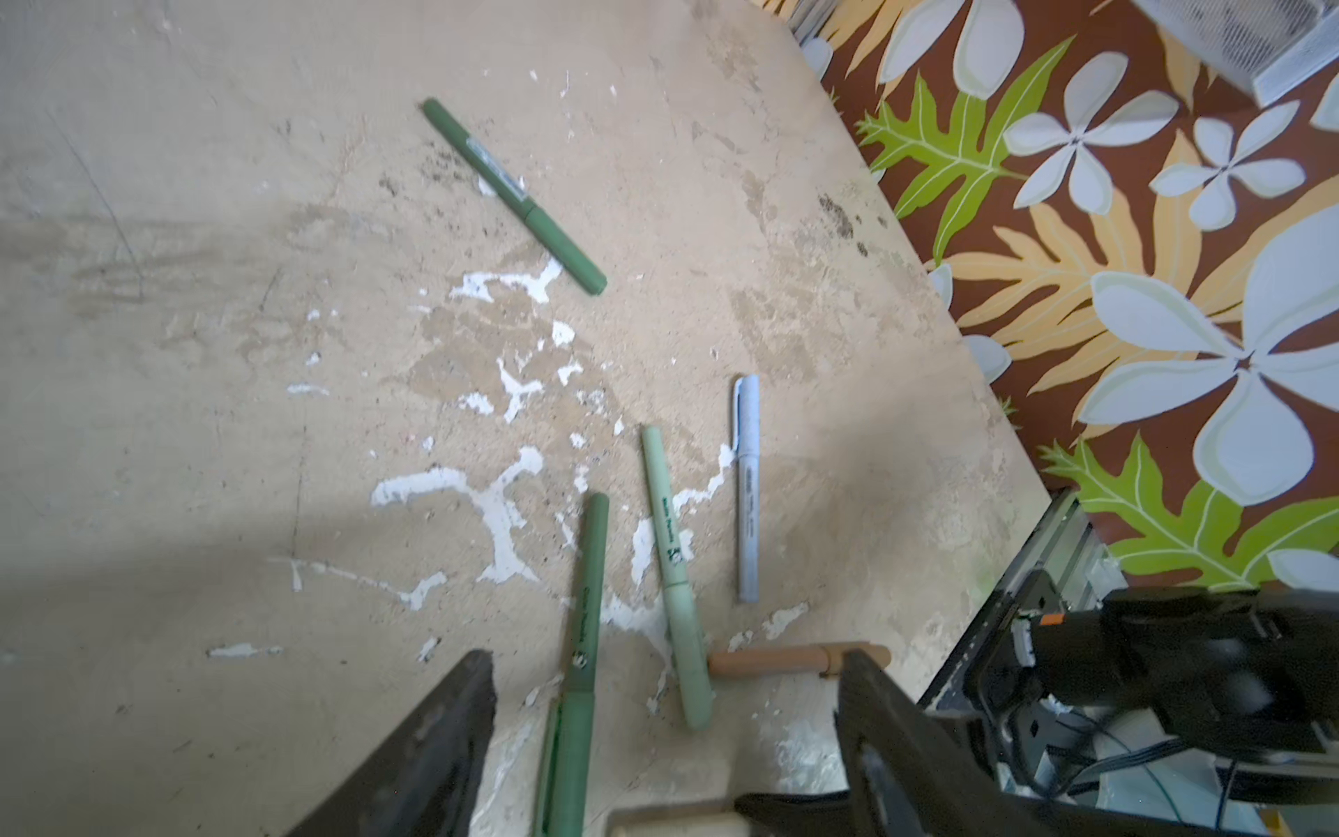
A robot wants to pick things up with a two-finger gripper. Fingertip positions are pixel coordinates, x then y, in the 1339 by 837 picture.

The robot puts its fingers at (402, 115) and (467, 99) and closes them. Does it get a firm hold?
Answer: No

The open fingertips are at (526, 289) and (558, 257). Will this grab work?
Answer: No

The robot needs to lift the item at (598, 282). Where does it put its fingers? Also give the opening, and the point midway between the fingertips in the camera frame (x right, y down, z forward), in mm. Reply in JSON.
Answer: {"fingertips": [[478, 211], [524, 175]], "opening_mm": 45, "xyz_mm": [-96, -121, 274]}

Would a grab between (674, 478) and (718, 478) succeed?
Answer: No

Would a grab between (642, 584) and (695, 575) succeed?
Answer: Yes

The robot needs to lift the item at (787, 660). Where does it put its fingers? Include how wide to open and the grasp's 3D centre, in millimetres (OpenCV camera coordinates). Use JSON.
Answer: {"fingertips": [[640, 566], [692, 559]], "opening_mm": 32, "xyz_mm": [0, 72, 242]}

